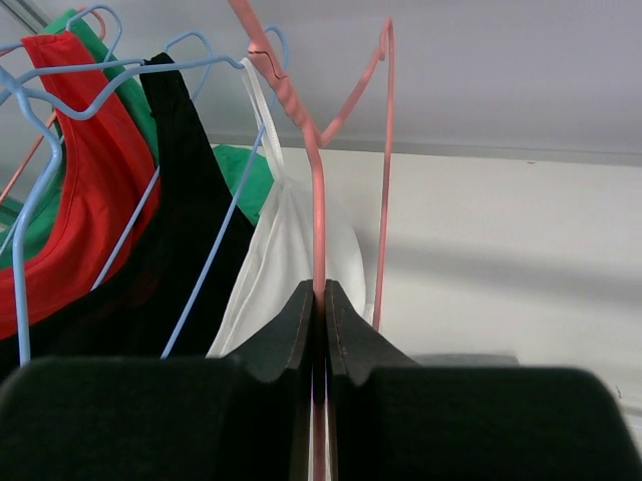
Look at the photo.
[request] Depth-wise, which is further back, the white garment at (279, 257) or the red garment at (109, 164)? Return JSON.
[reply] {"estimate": "red garment"}
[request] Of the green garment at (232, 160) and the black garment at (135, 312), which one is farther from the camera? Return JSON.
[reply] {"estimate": "green garment"}
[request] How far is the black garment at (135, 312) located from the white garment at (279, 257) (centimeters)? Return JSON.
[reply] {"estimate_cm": 13.0}
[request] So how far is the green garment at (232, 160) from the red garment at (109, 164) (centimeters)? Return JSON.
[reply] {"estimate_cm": 29.8}
